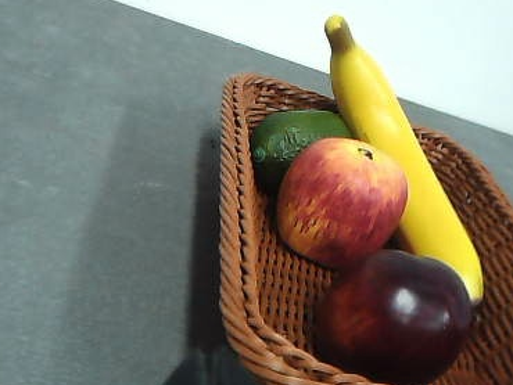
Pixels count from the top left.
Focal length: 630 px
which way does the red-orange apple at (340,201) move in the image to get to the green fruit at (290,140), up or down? Up
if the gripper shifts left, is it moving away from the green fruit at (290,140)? Yes
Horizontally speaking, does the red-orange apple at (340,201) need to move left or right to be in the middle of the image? Left
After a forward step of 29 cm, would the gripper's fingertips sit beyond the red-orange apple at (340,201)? Yes
